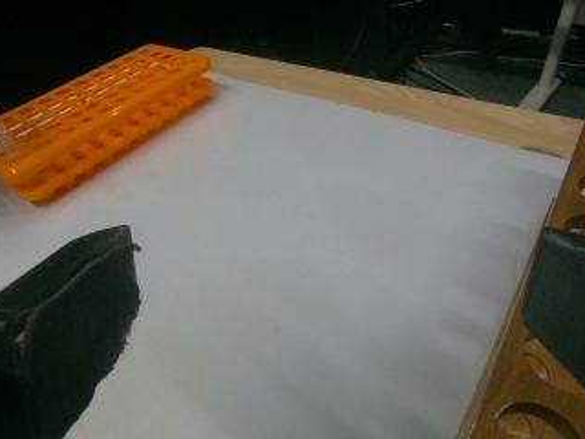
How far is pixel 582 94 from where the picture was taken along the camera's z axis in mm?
1458

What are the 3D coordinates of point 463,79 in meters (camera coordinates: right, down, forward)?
(0.719, -0.590, 1.675)

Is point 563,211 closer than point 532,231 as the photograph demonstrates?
Yes

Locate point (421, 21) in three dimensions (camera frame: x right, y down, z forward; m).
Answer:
(0.580, -0.894, 1.787)

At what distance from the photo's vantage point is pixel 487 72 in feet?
5.549

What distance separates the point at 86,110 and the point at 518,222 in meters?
0.397

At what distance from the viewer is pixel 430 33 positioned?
1.901m

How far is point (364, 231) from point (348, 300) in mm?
61

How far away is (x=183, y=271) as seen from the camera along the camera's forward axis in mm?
287

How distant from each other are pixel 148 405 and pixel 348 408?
11.0cm

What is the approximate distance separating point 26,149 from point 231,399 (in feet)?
0.972

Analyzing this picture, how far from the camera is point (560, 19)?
1329mm

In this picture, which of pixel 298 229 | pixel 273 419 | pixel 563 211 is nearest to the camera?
pixel 563 211

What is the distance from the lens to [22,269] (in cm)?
31.2

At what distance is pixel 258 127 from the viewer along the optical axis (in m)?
0.415

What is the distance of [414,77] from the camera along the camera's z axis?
1.743m

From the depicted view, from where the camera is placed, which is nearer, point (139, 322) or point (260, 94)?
point (139, 322)
